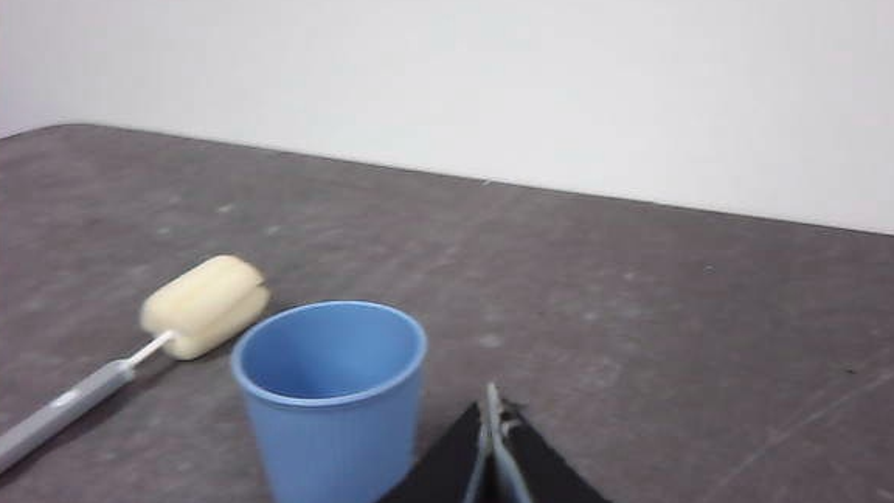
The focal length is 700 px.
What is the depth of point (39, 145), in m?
0.88
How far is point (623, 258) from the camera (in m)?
0.64
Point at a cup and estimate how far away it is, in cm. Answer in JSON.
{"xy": [326, 371], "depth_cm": 35.0}
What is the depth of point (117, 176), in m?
0.79
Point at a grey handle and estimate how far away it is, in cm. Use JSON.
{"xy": [64, 410], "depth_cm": 40.5}
